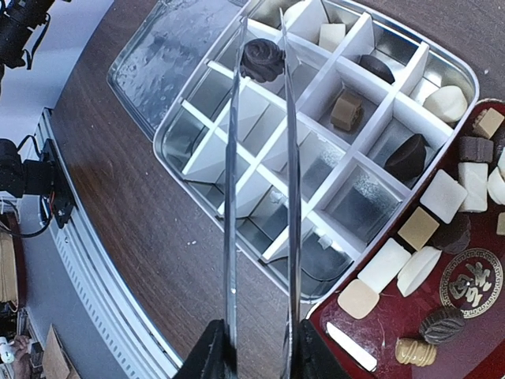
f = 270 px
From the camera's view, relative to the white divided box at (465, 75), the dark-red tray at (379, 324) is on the left.
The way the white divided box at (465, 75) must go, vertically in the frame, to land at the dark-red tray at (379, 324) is down.
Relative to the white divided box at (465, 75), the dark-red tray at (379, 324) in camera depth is farther.
